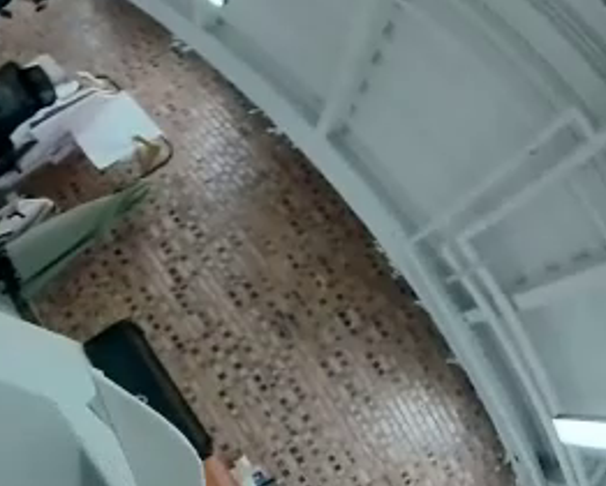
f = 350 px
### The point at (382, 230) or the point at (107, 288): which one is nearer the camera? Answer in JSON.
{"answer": "point at (107, 288)"}

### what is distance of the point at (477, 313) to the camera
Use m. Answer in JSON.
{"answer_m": 2.49}

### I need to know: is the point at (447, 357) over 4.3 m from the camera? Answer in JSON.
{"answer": false}

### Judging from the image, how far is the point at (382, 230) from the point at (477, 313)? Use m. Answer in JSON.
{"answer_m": 0.87}

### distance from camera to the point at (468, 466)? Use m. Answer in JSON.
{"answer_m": 2.21}

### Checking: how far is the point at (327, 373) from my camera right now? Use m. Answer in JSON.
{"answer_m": 2.20}

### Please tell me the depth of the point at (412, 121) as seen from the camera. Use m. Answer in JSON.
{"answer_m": 2.47}

